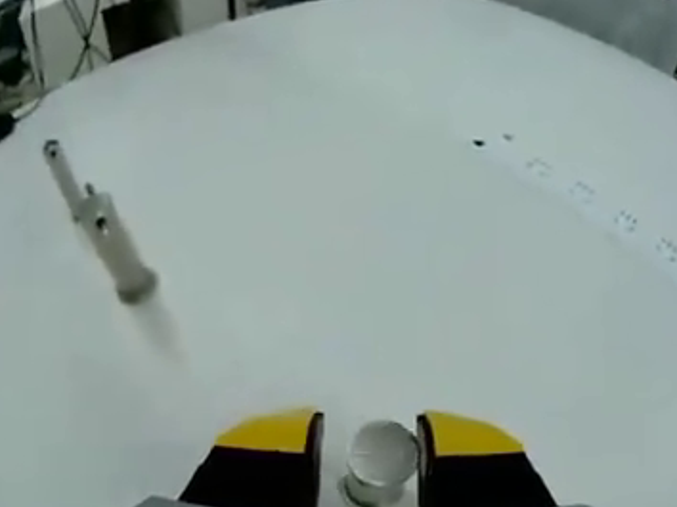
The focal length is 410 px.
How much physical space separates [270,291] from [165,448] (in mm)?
99

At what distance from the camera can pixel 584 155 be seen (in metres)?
0.311

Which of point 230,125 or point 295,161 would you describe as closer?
point 295,161

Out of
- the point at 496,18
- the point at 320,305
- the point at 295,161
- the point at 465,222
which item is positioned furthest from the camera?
the point at 496,18

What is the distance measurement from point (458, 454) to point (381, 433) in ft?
0.087

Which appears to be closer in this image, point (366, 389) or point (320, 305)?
point (366, 389)

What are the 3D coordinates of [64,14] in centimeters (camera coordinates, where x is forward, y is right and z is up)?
(128.7, -126.1, 105.9)

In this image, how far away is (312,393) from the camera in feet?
0.581

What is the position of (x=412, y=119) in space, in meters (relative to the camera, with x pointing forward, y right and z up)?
(0.340, 0.064, 0.118)

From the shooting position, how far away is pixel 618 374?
6.85 inches

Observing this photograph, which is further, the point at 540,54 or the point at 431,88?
the point at 540,54

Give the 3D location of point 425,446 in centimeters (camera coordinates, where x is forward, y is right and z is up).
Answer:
(9.0, 2.1, -4.8)

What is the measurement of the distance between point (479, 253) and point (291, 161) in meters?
0.151

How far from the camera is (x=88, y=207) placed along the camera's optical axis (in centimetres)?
16.7

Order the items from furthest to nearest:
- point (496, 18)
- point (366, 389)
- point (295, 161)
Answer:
point (496, 18) → point (295, 161) → point (366, 389)

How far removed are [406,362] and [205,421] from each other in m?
0.098

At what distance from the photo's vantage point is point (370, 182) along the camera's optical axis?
0.279 metres

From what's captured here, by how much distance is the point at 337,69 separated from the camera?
41.5 centimetres

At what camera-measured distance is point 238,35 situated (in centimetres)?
51.3

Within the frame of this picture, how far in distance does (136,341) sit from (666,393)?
29.0cm

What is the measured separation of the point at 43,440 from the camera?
0.148 metres

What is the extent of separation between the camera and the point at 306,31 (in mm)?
513

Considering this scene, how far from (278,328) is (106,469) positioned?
0.113 metres
